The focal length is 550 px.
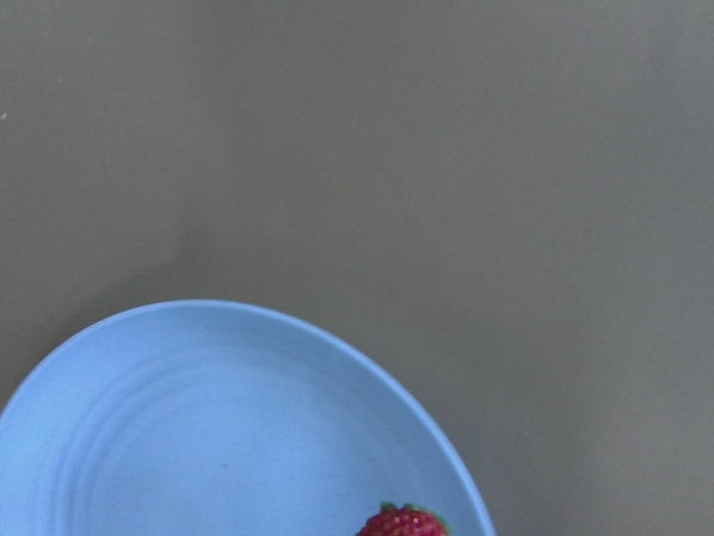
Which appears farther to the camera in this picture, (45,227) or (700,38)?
(45,227)

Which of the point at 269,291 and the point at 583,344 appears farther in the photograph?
the point at 269,291

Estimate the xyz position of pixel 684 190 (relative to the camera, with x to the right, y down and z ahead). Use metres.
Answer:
(0.122, -0.029, 0.205)

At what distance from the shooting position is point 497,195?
0.220m

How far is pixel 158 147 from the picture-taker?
9.92 inches

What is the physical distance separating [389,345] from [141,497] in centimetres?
14.0

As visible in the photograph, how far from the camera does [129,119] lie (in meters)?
0.255

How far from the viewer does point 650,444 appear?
210 millimetres

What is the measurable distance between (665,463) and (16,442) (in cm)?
28.3

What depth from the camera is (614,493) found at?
0.700 feet

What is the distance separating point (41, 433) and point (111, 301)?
0.070m

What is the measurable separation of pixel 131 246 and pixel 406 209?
13.0 cm

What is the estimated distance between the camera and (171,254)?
25.3cm

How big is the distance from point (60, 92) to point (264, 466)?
0.200 m

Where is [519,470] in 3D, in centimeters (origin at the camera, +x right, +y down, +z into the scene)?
(6.5, 8.1, 22.0)

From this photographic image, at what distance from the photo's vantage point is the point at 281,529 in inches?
9.45

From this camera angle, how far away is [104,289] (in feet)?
0.856

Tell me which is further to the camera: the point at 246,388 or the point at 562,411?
the point at 246,388

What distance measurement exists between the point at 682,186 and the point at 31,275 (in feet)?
0.954

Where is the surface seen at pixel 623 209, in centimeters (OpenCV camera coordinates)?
(10.1, -2.2, 21.0)

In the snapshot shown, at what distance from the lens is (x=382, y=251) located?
0.230m

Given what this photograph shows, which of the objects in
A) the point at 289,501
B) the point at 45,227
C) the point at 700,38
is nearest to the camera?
the point at 700,38

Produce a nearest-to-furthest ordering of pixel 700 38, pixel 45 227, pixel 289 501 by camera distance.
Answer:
pixel 700 38 → pixel 289 501 → pixel 45 227
